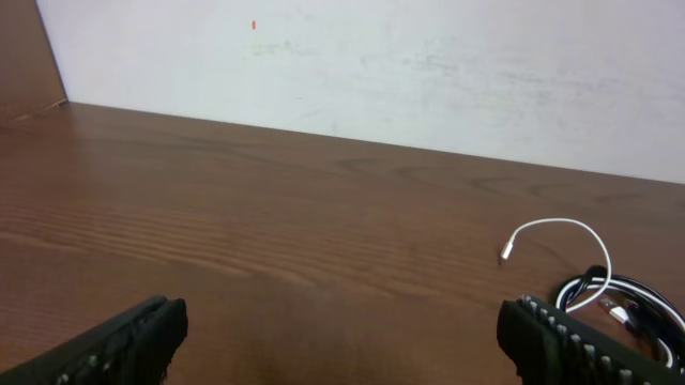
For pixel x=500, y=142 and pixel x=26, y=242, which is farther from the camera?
Pixel x=500, y=142.
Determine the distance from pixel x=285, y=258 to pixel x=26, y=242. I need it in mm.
Around 243 mm.
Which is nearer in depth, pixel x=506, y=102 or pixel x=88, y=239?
Pixel x=88, y=239.
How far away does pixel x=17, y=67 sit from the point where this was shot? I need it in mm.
Around 539 mm.
